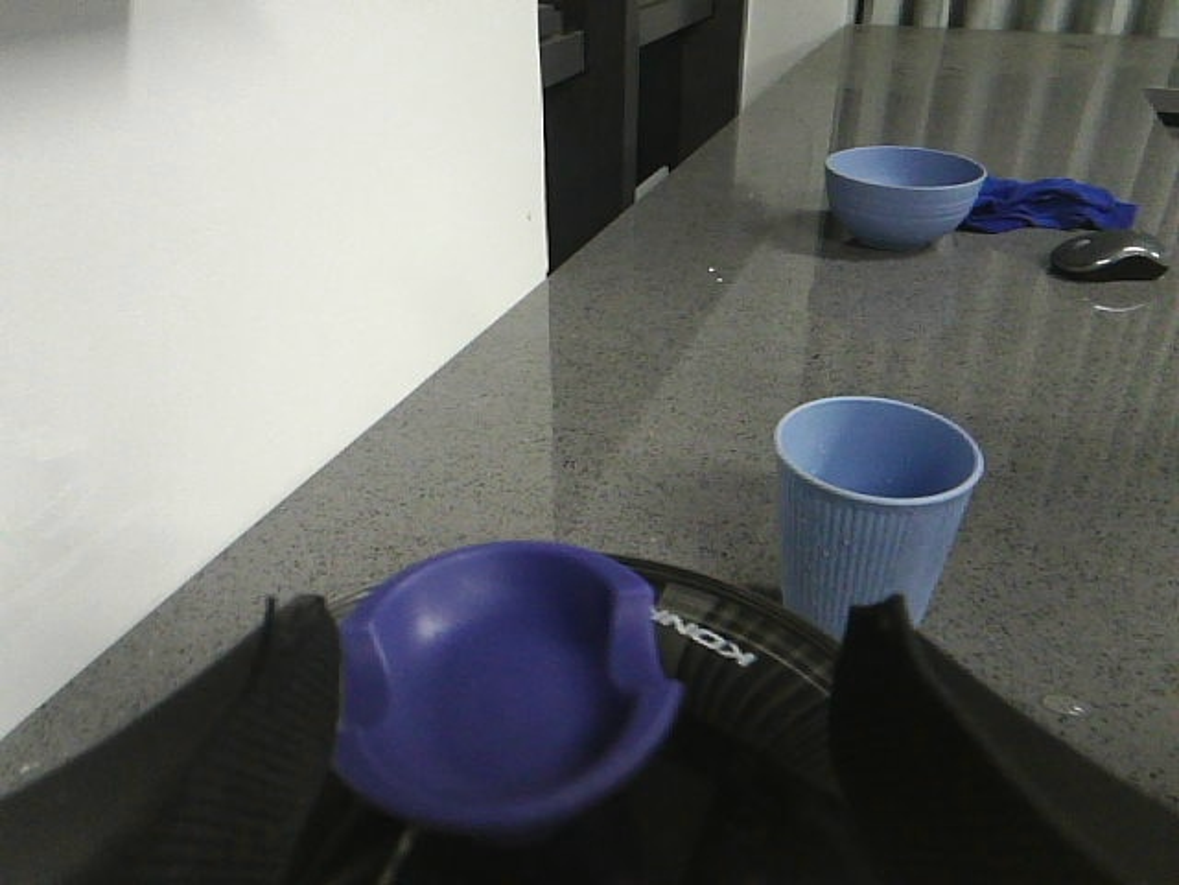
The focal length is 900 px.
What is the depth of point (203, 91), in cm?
41.8
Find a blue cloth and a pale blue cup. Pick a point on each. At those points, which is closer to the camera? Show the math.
Blue cloth: pixel (1008, 203), depth ≈ 93.0 cm
Pale blue cup: pixel (877, 474), depth ≈ 41.4 cm
Comparison: 41.4 < 93.0
Answer: pale blue cup
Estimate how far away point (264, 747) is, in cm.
8.4
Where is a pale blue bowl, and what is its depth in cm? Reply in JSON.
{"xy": [894, 194], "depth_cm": 81.6}
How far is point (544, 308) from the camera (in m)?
0.760
